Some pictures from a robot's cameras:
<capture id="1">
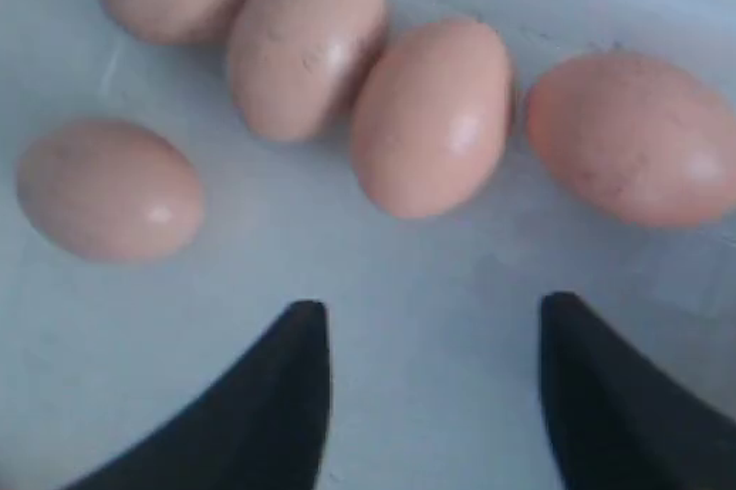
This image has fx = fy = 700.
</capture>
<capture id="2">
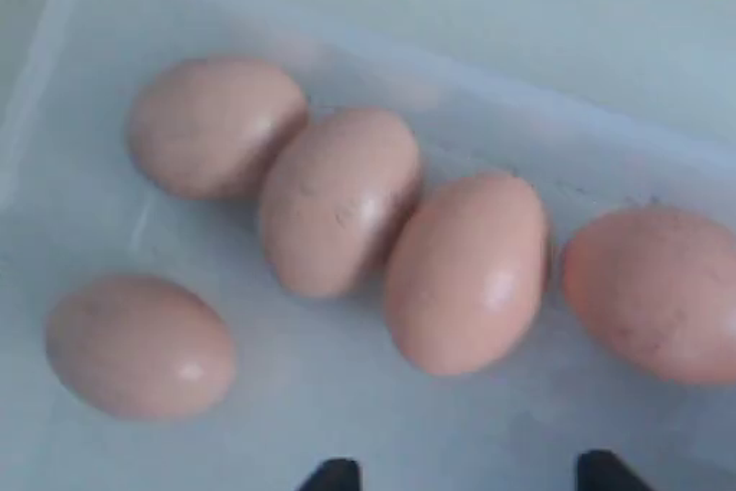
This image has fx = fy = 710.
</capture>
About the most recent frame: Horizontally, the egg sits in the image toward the left.
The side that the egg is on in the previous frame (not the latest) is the left.
